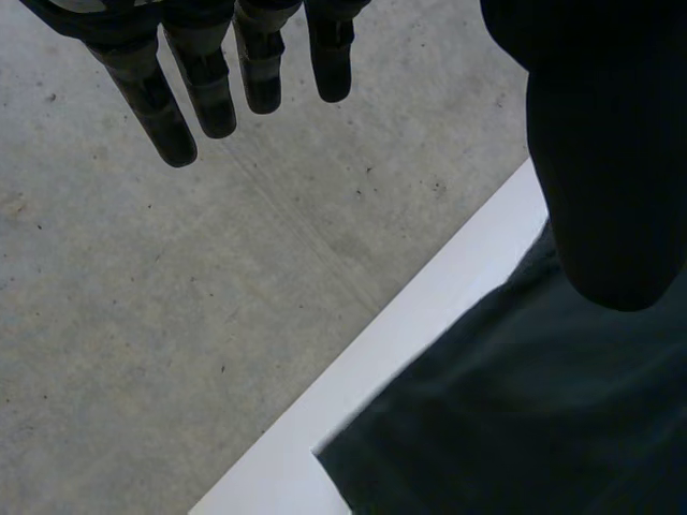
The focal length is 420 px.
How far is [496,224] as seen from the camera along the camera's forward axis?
0.57 meters

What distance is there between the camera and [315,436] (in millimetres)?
433

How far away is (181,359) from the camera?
1.744 feet

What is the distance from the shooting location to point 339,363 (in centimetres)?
56.5

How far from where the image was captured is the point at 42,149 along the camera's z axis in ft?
1.65

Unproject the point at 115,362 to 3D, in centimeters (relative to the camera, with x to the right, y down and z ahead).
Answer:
(-27.8, 12.3, 50.8)

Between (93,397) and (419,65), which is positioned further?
(419,65)

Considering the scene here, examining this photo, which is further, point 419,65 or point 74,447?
point 419,65

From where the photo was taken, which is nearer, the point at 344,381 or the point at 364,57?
the point at 344,381

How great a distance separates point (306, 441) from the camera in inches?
17.16

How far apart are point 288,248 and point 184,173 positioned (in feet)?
0.55

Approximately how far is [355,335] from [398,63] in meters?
0.43

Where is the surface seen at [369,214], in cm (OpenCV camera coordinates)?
(3.8, -7.1, 63.2)

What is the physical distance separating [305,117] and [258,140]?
7.9 cm

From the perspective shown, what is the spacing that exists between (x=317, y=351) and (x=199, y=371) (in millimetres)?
157

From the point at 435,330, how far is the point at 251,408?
0.28m

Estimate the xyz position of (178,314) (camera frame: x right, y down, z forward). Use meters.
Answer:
(-0.211, 0.068, 0.535)

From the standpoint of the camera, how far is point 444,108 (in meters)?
0.69

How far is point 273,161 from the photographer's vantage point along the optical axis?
0.59 meters

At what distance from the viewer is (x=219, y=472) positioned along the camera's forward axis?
53.3 centimetres

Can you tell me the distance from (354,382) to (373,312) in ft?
0.52
